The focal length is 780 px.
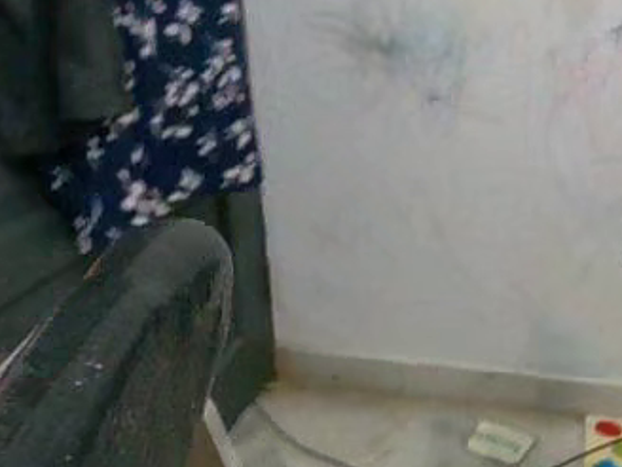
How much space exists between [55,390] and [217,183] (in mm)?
1106

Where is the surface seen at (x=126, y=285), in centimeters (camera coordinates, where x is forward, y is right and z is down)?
(8.0, -1.8, 0.5)

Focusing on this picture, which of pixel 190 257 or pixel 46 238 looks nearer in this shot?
pixel 190 257

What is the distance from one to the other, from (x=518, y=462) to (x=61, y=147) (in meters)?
0.859

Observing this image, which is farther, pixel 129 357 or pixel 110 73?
pixel 110 73

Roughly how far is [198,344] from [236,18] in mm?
1092

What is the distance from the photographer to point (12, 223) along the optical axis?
2.958ft

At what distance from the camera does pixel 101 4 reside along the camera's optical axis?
0.839 m

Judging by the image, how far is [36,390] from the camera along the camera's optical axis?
66mm

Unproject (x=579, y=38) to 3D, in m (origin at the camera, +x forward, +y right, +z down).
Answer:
(1.172, 0.423, -0.309)

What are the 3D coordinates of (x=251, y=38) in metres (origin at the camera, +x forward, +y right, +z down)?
(1.359, -0.100, -0.337)

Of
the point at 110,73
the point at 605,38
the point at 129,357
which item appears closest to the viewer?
the point at 129,357

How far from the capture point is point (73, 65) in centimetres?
82.1

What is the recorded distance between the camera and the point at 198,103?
3.674 feet

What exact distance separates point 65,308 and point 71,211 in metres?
0.912

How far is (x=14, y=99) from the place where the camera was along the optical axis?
0.859m

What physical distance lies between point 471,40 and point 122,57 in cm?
55.7

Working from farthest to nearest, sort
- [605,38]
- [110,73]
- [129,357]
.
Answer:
1. [605,38]
2. [110,73]
3. [129,357]

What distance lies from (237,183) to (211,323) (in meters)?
1.091

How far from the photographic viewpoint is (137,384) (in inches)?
2.85

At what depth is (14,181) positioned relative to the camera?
90.1 cm

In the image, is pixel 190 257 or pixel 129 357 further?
pixel 190 257

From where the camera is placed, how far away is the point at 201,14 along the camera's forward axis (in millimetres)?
1093
